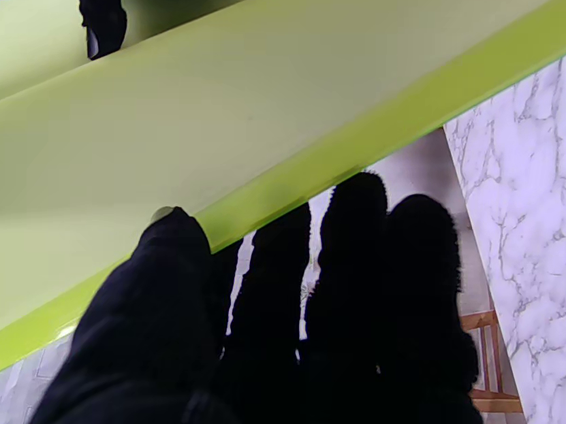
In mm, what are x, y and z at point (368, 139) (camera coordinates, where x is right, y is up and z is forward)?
(27, 23, 124)

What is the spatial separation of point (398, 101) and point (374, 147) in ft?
0.053

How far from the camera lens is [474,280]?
0.667 meters

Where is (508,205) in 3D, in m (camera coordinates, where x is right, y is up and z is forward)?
(0.250, 0.007, 0.452)

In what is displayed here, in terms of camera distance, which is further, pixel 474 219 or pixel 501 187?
pixel 474 219

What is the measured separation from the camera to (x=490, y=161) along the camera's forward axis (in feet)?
1.625

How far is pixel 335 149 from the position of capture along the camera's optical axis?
0.405ft

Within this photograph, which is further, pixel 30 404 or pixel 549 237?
pixel 30 404

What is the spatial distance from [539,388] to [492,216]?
196 mm

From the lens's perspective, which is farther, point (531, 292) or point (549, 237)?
point (531, 292)

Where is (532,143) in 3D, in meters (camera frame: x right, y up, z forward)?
(0.245, 0.067, 0.404)

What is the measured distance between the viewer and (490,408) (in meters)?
0.595

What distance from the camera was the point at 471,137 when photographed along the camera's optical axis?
0.552 meters

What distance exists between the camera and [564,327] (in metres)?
0.350

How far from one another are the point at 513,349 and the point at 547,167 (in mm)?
202

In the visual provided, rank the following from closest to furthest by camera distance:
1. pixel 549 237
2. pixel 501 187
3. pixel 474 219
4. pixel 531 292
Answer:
pixel 549 237
pixel 531 292
pixel 501 187
pixel 474 219

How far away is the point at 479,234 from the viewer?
53.1cm

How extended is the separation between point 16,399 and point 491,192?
79.1 cm

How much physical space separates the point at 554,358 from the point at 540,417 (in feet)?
0.227

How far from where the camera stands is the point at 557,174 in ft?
1.194

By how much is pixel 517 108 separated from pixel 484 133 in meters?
0.084

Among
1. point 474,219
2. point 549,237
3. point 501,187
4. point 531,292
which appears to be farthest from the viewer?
point 474,219

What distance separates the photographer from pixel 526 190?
414mm
